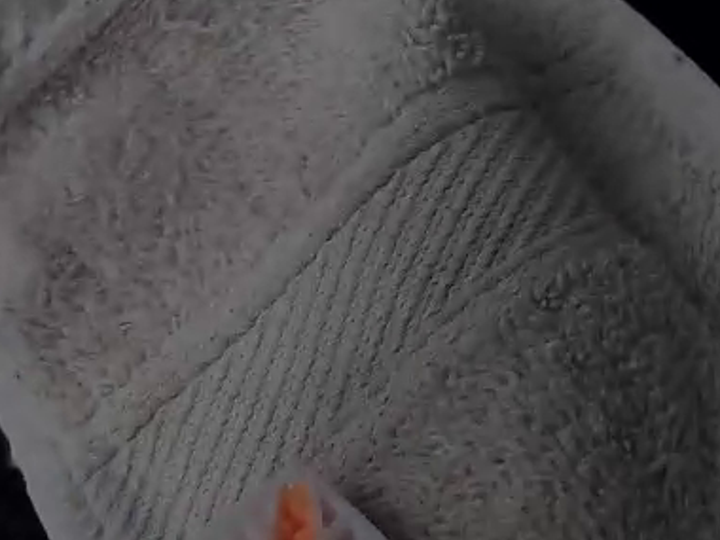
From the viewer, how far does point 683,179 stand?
0.487 ft

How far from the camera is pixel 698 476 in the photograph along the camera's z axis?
13.0 centimetres

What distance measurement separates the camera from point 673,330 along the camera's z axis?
0.455 feet

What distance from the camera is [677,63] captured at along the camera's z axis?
155 mm

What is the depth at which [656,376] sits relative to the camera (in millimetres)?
136

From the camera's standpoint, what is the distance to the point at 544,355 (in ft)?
0.445

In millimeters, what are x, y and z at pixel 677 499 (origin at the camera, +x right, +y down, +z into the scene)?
(42, 29, 129)

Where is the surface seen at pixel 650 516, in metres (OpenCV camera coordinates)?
(0.038, 0.031, 0.128)

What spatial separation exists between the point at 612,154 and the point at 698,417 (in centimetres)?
4.3

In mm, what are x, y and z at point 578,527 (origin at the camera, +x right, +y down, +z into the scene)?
(28, 32, 127)

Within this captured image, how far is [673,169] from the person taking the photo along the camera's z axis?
15.0cm

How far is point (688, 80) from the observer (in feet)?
0.503

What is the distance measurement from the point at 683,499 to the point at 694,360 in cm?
2.0

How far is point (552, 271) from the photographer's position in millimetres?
138
